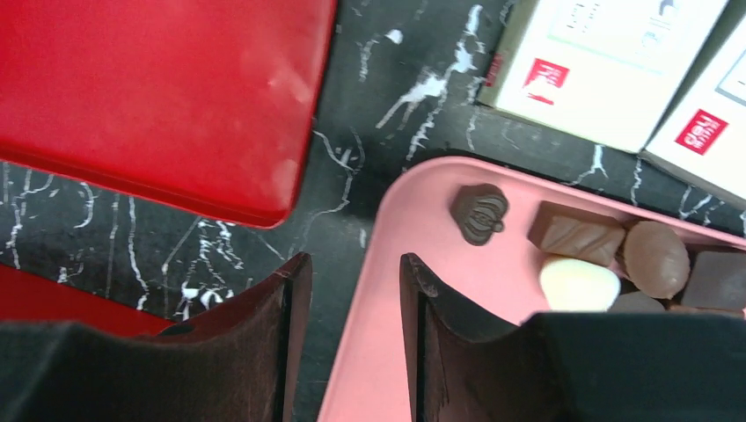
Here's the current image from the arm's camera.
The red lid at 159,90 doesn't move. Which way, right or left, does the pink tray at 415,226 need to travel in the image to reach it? left
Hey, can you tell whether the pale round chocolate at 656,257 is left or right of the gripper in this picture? right
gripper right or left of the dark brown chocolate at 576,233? left
